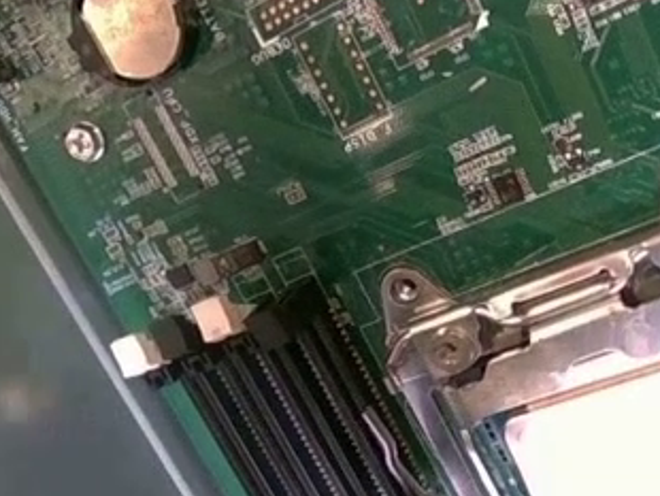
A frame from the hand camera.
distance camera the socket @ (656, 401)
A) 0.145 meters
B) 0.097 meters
A)
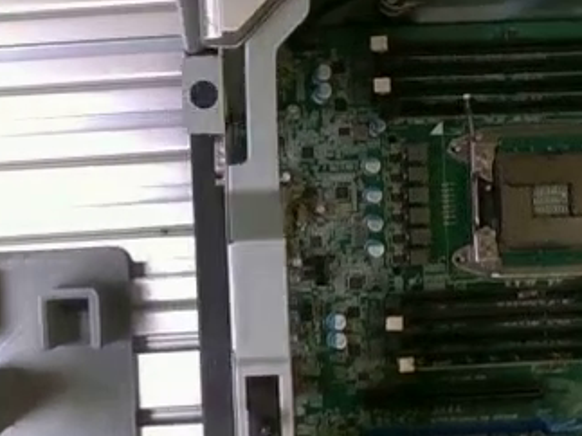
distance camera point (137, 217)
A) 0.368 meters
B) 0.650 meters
A)
